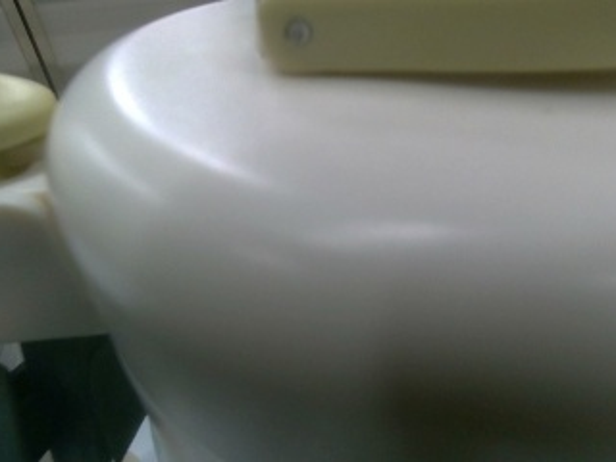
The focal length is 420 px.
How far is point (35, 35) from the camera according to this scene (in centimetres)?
110.2

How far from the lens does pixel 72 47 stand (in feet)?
3.809

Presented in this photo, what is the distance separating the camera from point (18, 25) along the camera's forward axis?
106.9cm

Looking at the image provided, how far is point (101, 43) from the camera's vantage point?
3.921ft

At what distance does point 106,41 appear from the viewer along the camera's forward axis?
1.202 meters

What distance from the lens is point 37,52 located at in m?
1.120

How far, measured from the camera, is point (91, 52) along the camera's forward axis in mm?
1193
